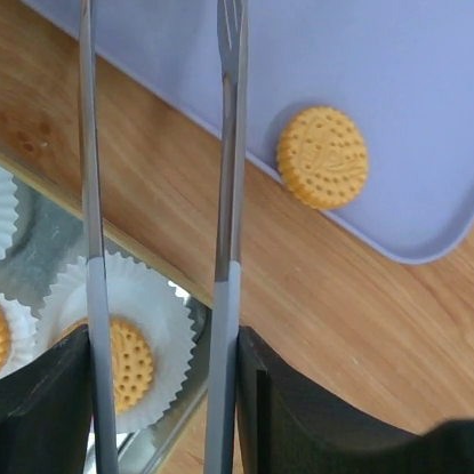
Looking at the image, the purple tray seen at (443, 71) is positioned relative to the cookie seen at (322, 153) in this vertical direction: up.
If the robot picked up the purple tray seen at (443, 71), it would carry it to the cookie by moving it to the left in the frame.
